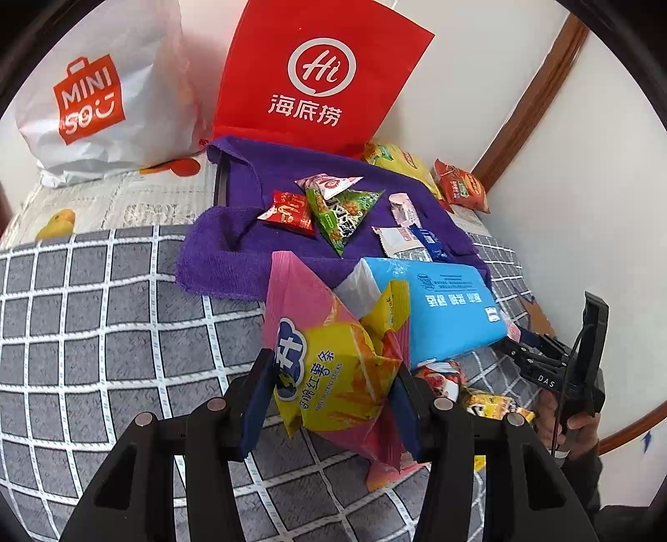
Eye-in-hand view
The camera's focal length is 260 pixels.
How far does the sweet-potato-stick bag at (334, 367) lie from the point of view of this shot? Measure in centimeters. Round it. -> ~9 centimeters.
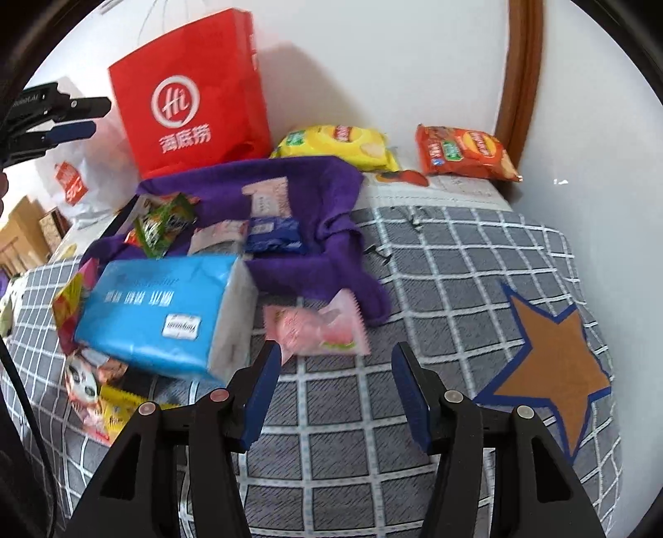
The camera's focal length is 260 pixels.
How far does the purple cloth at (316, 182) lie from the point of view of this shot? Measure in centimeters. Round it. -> ~31 centimeters.
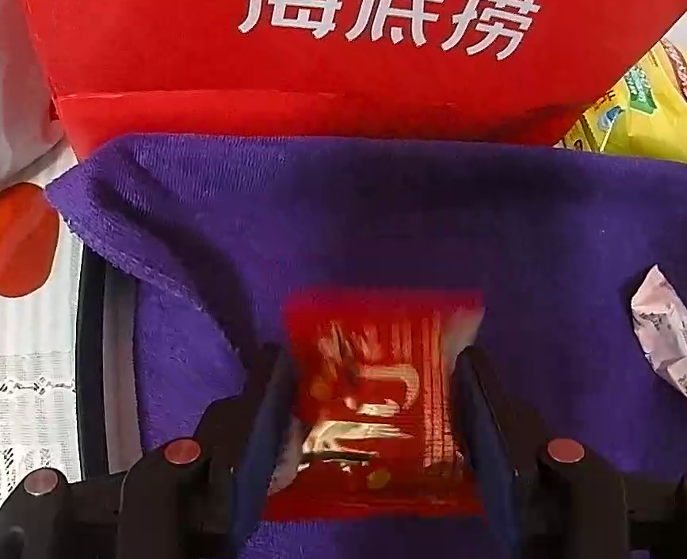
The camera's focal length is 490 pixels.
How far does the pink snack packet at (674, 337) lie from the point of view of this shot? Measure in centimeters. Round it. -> ~19 centimeters.
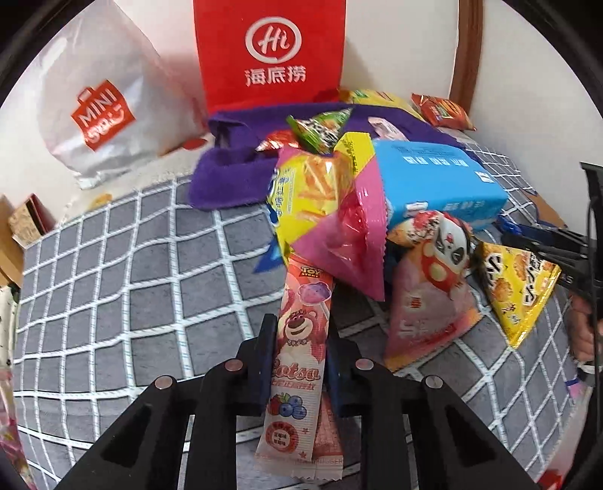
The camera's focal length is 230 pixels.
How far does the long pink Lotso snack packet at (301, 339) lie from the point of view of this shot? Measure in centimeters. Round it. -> ~10 centimeters.
